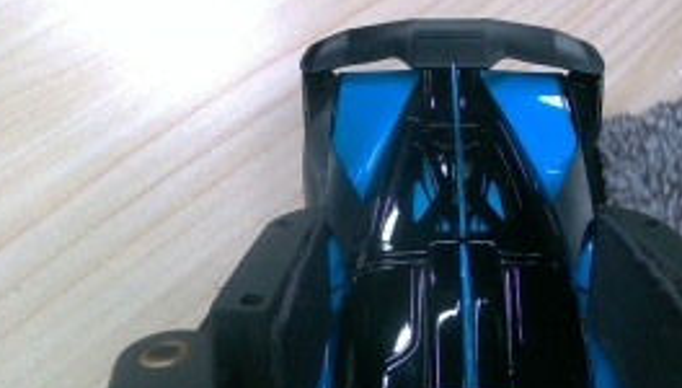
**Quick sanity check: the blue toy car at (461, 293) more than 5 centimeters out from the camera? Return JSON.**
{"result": true}

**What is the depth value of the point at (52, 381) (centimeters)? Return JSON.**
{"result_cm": 12.9}

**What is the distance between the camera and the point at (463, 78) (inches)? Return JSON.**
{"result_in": 4.1}

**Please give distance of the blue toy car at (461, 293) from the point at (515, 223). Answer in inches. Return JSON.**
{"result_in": 0.6}

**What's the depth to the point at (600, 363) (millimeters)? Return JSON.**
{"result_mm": 83}

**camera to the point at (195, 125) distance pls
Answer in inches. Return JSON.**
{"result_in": 6.5}

